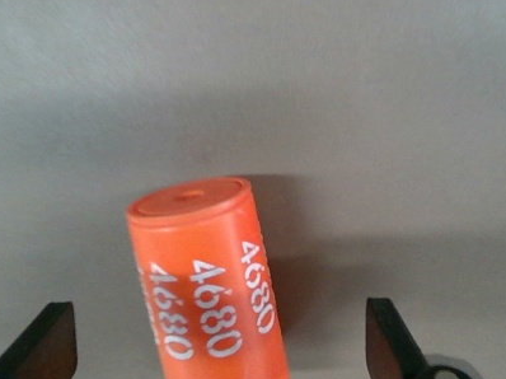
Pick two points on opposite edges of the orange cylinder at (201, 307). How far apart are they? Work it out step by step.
Physical span ≈ 4.5 cm
Opposite edges: (150, 319), (273, 292)
Span in the image = √((273 - 150)² + (319 - 292)²) = 126 px
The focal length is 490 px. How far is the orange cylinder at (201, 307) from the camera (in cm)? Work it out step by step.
Depth = focal length × physical span / span in the image = 490 × 4.5 / 126 = 17.5 cm
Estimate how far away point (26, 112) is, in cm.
21.1
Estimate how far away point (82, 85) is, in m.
0.204
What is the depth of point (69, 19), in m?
0.200
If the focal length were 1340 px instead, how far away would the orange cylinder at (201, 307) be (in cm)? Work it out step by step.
Depth = focal length × physical span / span in the image = 1340 × 4.5 / 126 = 47.9 cm
